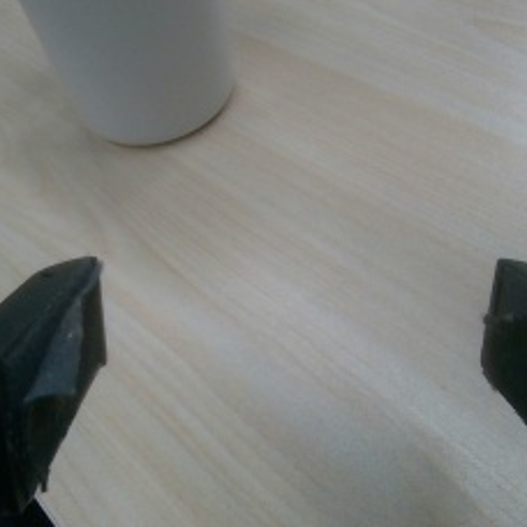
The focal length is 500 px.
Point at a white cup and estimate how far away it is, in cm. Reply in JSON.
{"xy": [130, 26], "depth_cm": 17.1}
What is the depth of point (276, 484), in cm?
12.9
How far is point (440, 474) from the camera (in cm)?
12.5
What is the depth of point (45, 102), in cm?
24.3
